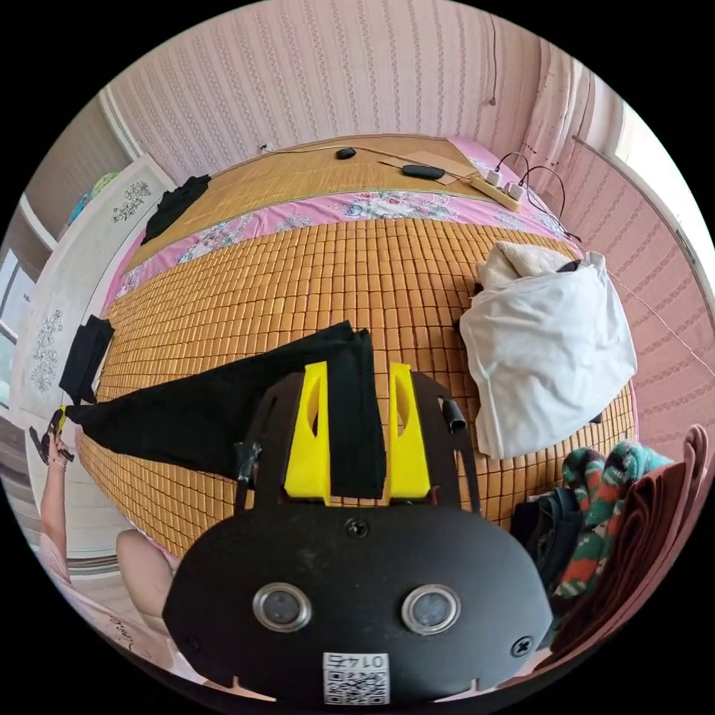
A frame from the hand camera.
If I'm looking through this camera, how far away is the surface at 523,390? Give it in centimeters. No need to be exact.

22 cm, roughly.

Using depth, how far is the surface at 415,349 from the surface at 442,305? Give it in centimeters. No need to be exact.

Roughly 11 cm.

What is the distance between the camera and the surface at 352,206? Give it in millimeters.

503 mm from the camera.

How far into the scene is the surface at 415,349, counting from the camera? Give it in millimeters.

About 339 mm.

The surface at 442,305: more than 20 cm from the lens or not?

Yes.

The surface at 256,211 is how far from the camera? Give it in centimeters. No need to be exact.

58 cm.

